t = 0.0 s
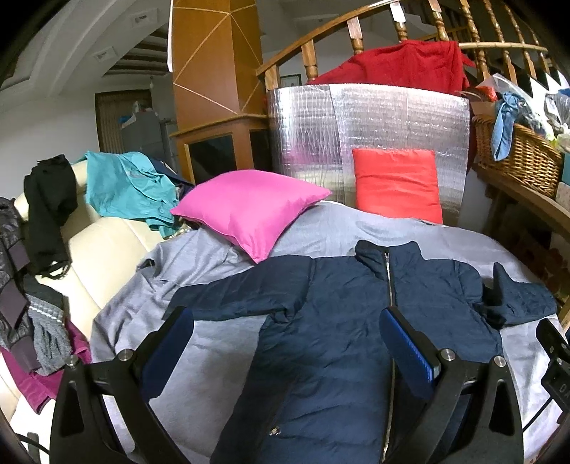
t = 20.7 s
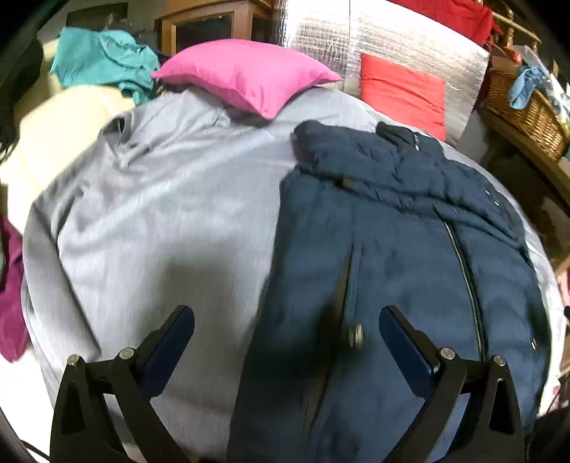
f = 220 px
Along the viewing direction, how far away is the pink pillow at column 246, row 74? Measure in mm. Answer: Somewhere near 340 mm.
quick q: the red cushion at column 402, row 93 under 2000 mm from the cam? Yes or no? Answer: yes
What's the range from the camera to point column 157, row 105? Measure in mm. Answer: Close to 379 mm.
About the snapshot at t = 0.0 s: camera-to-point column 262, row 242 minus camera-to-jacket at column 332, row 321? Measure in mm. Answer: by 165 mm
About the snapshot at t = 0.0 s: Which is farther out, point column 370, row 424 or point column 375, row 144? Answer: It's point column 375, row 144.
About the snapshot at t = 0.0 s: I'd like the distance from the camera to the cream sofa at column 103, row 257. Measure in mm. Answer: Looks like 464 mm.
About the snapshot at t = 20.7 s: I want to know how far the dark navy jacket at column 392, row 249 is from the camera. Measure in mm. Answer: I'd estimate 202 mm.
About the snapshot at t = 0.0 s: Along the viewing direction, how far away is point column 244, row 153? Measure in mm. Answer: I'd estimate 903 mm.
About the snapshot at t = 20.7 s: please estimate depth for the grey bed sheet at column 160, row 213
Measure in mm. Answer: I'd say 238 mm.
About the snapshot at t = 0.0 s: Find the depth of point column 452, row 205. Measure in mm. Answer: Point column 452, row 205 sits about 866 mm away.
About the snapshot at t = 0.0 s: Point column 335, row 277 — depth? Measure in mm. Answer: 484 mm, roughly.
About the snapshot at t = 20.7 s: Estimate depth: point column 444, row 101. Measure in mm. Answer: 649 mm or so.
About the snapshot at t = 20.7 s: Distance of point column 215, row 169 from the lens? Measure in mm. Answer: 296 mm.
